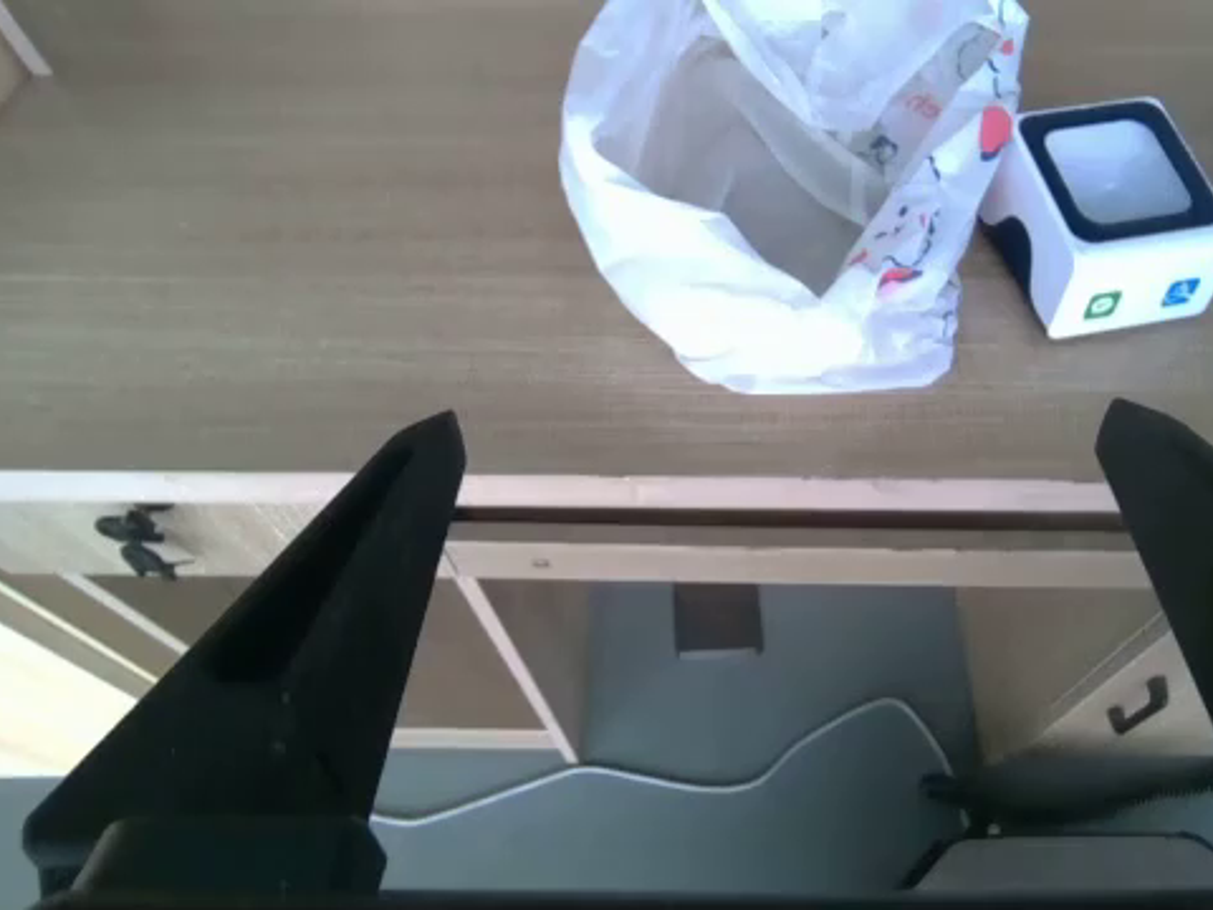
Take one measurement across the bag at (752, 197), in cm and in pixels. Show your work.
Real size: about 21.2 cm
Edge pixels: (567, 197), (981, 197)
Apparent size = 981 - 567 = 414 px
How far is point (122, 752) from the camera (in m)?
0.071
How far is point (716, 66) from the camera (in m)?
0.532
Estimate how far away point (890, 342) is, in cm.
39.9
